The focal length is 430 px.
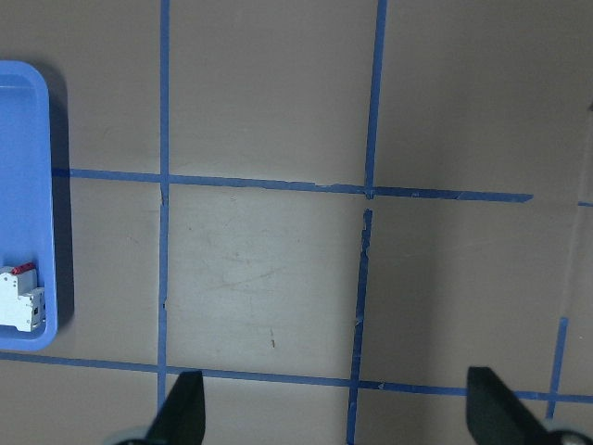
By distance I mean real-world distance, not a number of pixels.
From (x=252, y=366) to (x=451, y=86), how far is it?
1.331 feet

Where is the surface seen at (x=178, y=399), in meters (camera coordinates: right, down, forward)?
(-0.035, 0.051, 0.125)

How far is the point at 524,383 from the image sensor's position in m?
0.522

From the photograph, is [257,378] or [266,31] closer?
[266,31]

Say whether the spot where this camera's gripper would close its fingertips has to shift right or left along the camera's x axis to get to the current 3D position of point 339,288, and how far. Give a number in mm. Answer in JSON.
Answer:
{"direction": "right", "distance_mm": 36}

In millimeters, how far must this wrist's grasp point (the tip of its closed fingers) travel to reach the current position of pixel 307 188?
355

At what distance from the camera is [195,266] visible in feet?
1.711

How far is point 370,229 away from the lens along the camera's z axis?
0.505 metres

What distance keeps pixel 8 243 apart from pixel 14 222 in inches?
1.11

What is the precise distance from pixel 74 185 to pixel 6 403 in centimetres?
30.7

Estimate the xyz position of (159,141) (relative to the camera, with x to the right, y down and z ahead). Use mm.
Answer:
(-163, -97, 502)

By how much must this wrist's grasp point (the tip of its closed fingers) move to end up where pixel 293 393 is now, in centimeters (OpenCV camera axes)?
(-2.0, 15.4, 37.8)

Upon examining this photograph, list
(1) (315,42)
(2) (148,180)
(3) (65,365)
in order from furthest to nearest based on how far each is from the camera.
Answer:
1. (3) (65,365)
2. (2) (148,180)
3. (1) (315,42)

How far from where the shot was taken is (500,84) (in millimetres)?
475

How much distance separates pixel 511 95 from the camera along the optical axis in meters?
0.476

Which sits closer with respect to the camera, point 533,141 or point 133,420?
point 533,141

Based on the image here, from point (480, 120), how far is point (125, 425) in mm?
575

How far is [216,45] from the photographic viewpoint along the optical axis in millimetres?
484

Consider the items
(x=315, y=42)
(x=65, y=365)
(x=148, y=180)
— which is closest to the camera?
(x=315, y=42)

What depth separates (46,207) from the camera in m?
0.497

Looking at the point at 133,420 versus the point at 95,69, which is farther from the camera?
the point at 133,420

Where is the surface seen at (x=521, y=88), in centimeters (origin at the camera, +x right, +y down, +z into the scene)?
(24.6, -15.0, 47.5)

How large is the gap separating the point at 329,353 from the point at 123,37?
1.451 ft

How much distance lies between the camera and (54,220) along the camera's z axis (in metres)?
0.519

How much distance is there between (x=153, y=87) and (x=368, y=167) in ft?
0.865

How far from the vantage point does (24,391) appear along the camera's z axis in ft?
1.825

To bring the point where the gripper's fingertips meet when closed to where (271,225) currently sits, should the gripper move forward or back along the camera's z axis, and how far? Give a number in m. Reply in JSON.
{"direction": "forward", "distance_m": 0.350}
